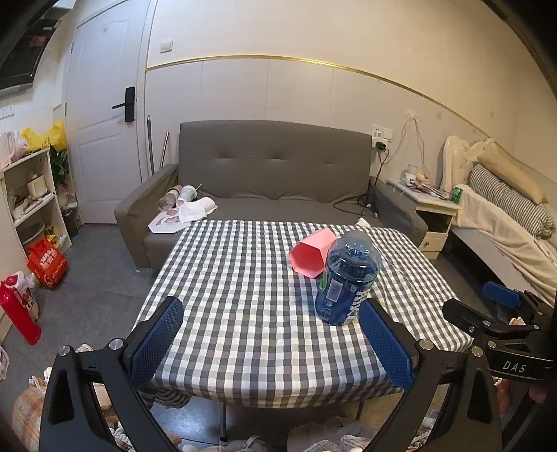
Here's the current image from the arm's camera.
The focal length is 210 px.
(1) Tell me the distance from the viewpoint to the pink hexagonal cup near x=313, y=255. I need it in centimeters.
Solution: About 34.7 cm.
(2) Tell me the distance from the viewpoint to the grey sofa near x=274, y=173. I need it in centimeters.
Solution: About 117.4 cm.
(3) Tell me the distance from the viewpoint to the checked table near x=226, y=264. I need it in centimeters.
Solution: About 38.0 cm.
